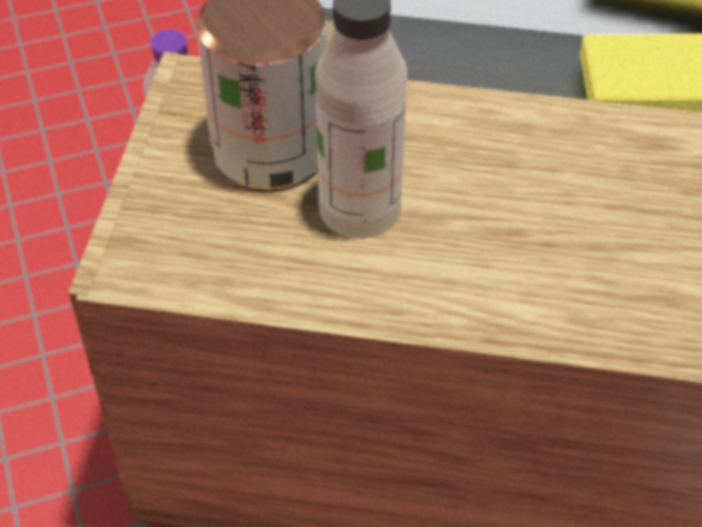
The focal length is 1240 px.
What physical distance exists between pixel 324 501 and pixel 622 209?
283 millimetres

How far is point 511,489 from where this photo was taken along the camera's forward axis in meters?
0.796

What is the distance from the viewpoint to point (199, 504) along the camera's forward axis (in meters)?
0.881

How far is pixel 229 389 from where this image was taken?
758mm

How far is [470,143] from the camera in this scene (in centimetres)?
79.1

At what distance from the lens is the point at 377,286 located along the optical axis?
717 millimetres

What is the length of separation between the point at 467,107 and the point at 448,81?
14.1cm

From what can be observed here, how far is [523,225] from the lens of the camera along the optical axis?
29.42 inches

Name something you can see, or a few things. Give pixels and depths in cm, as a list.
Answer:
- sponge (664, 72): 91.2 cm
- bottle (361, 116): 66.3 cm
- can (261, 81): 69.2 cm

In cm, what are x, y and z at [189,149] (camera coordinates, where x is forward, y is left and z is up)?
(78.8, 10.3, 7.2)

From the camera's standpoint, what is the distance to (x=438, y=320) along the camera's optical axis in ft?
2.303

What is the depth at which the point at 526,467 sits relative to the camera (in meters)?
0.772

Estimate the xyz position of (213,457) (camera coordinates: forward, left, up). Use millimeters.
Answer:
(826, 91, -129)
